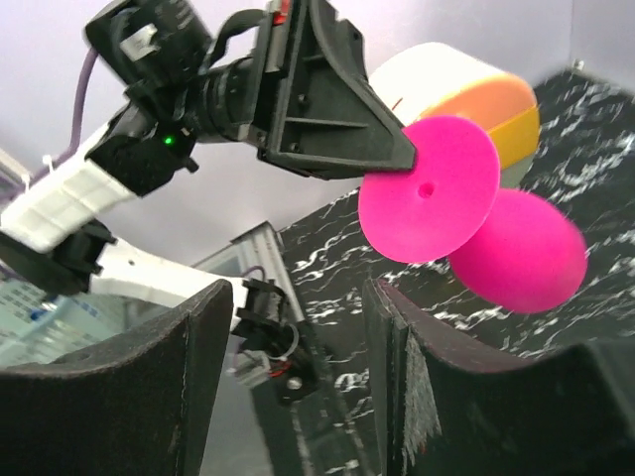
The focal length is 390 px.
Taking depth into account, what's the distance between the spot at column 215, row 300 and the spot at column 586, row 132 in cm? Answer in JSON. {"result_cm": 79.3}
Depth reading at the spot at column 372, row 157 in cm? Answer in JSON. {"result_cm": 20.9}
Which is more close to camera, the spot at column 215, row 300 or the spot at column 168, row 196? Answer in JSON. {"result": "spot at column 215, row 300"}
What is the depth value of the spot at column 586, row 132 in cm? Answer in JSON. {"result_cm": 68.8}
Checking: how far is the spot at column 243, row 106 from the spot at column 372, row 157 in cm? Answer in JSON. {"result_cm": 10.1}
